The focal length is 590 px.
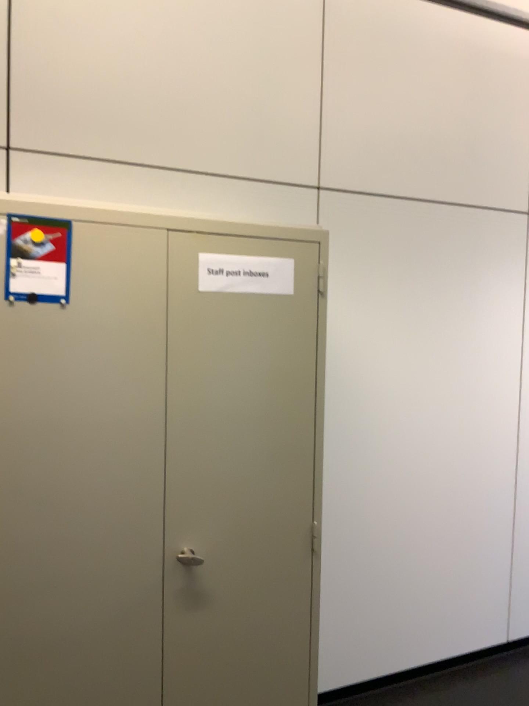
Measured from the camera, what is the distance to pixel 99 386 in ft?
5.05

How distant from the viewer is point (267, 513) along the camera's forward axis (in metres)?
1.76

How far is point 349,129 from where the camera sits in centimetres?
238

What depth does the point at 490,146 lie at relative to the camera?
2.70 m

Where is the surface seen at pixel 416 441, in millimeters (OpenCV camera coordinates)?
(676, 424, 2617)

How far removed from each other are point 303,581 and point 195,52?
1.83m

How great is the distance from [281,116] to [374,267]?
713mm

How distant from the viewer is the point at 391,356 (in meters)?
2.54

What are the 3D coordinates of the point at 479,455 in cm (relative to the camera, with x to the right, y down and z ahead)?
(101, 51, 278)

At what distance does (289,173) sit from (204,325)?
0.93 meters

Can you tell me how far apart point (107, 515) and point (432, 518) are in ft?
5.42

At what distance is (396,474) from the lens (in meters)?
2.58

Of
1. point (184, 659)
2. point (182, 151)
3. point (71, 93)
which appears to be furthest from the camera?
point (182, 151)

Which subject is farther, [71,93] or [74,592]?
[71,93]

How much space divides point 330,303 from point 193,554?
1.15 m

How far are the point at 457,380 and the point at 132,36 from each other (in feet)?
6.31

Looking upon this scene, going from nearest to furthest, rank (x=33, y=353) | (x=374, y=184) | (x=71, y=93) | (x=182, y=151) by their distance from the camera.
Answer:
(x=33, y=353) → (x=71, y=93) → (x=182, y=151) → (x=374, y=184)

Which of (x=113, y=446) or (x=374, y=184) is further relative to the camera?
(x=374, y=184)

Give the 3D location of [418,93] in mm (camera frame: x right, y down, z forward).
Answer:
(660, -1067, 2512)

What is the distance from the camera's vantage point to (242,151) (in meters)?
2.20

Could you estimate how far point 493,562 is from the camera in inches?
112

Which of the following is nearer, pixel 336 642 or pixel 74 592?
pixel 74 592

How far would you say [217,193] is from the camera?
216cm
